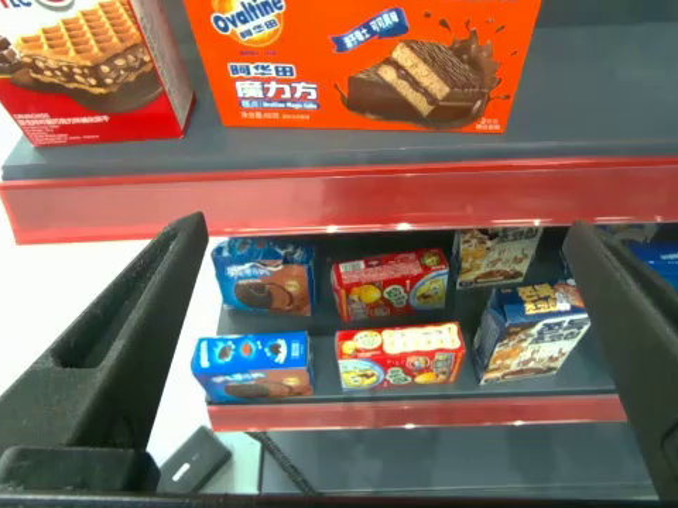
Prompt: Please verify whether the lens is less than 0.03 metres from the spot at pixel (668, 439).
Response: no

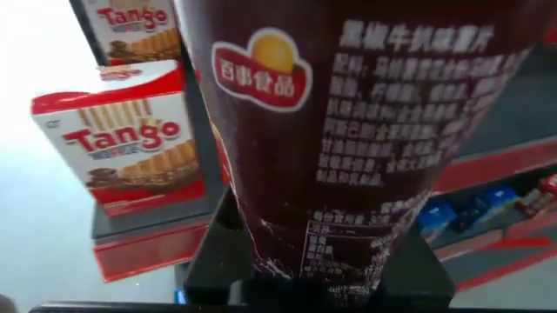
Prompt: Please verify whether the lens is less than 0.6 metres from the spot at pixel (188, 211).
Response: yes

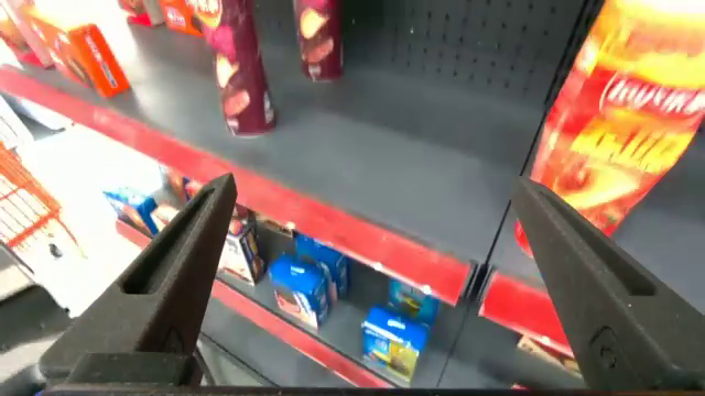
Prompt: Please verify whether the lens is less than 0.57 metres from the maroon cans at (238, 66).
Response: yes

